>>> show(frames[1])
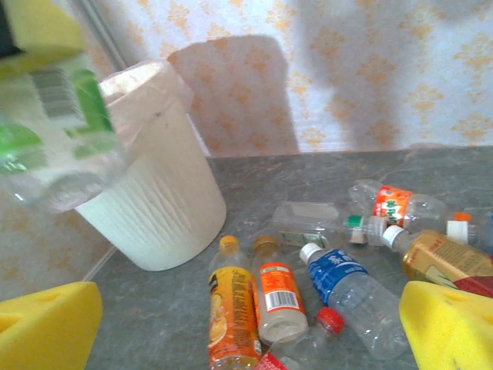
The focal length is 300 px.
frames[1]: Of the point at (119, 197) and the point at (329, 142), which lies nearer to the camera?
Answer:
the point at (119, 197)
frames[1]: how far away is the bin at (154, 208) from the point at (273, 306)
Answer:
24.2 cm
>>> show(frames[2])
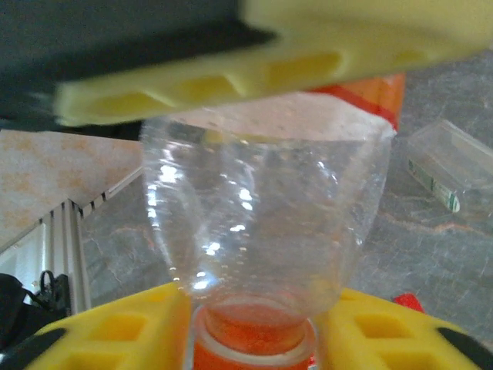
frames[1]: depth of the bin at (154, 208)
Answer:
47.2 cm
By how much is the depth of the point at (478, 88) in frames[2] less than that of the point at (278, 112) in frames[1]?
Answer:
25.4 cm
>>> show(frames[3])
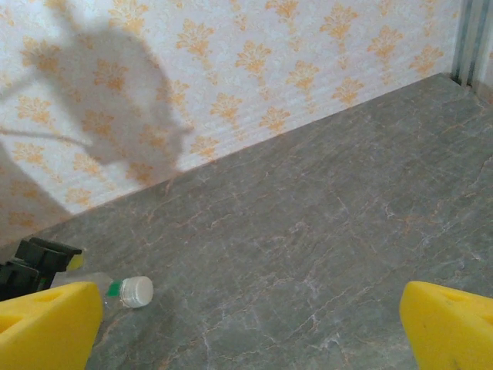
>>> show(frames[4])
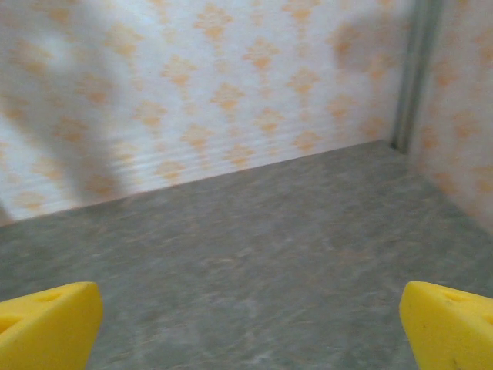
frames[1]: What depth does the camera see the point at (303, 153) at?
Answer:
68.5 cm
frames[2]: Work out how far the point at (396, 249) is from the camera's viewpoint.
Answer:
32.2 cm
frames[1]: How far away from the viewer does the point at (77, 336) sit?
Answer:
8.2 cm
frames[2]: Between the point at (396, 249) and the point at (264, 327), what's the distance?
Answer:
30.0 cm
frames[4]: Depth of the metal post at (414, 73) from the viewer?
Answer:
54.2 cm
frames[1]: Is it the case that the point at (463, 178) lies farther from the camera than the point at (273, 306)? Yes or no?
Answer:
yes
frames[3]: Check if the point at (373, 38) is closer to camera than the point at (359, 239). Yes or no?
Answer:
no
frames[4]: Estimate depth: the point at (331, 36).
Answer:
51.0 cm
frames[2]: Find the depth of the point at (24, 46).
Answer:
2.9 cm
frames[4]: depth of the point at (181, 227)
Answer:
52.7 cm
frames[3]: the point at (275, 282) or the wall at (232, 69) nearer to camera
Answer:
the point at (275, 282)
